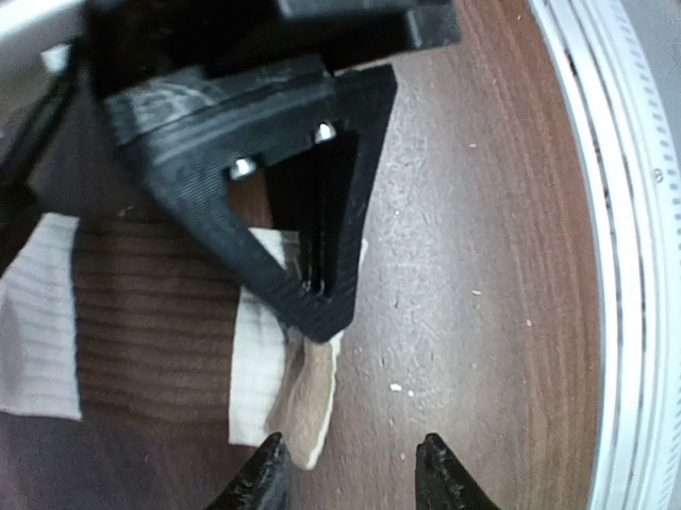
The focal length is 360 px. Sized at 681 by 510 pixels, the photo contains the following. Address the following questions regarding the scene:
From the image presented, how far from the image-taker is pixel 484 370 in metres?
0.145

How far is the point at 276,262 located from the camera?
0.086 meters

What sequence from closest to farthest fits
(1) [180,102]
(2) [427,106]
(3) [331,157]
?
(1) [180,102] < (3) [331,157] < (2) [427,106]

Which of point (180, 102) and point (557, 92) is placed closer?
point (180, 102)

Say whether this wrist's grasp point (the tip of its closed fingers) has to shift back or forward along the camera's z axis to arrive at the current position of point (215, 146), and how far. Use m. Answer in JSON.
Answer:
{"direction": "back", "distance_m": 0.033}

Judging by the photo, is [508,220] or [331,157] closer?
[331,157]

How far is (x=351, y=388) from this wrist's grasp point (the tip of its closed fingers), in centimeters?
3.8

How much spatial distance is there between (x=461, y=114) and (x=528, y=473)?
0.598 feet

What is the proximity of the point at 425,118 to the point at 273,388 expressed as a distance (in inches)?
4.92

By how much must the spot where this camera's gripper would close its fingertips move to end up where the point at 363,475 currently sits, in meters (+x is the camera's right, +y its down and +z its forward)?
(0.004, 0.033, 0.037)

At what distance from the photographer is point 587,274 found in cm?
16.2

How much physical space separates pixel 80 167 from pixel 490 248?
17.3 cm

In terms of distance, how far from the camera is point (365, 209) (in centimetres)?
9.9

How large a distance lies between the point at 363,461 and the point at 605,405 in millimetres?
150

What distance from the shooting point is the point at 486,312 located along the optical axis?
14.5cm

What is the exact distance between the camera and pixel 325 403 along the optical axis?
0.397ft

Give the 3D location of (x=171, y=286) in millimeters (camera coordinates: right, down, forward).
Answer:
(-64, 7, 117)

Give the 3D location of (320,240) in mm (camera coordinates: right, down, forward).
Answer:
(-9, -8, 109)

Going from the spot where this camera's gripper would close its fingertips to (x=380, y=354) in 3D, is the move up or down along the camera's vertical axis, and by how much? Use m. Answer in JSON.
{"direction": "up", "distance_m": 0.019}

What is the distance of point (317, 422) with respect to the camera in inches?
4.75

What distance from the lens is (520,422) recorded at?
0.149 m

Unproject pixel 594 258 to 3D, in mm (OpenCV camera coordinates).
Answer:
(132, -4, 163)

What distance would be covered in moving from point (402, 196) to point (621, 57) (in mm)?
225

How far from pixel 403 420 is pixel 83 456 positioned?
135mm

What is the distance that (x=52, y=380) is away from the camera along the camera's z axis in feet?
0.337

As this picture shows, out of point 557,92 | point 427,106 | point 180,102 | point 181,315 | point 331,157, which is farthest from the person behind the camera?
point 557,92

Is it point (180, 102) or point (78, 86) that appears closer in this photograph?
point (180, 102)
